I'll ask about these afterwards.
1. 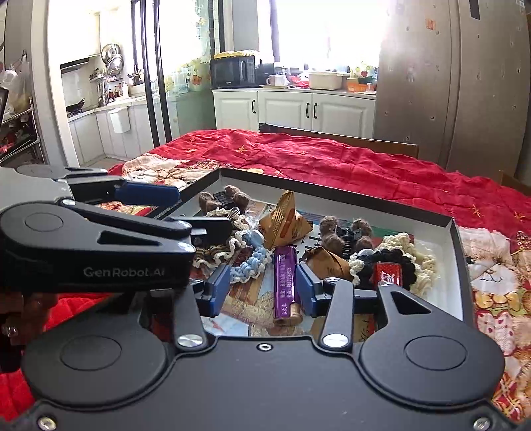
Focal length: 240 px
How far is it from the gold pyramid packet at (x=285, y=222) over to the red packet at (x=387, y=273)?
0.103 m
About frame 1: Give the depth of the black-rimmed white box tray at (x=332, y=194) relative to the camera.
0.286 m
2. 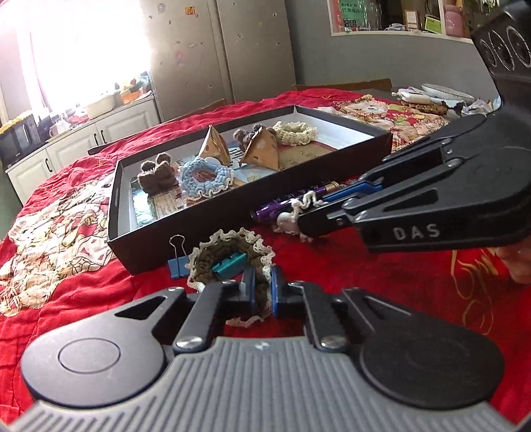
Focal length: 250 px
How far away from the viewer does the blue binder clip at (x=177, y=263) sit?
0.184 m
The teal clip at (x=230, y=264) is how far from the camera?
0.171 m
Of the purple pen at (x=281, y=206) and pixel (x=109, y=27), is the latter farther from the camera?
Yes
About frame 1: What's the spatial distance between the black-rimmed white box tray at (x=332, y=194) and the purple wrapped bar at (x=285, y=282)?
0.134 m
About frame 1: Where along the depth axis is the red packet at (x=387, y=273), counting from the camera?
0.172 m
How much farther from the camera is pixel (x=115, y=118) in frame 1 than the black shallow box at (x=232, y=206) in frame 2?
2.186 m
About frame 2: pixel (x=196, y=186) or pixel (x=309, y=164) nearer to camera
Pixel (x=309, y=164)
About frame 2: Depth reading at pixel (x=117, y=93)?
1.488 m
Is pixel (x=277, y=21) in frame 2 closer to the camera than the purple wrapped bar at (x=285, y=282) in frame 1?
No
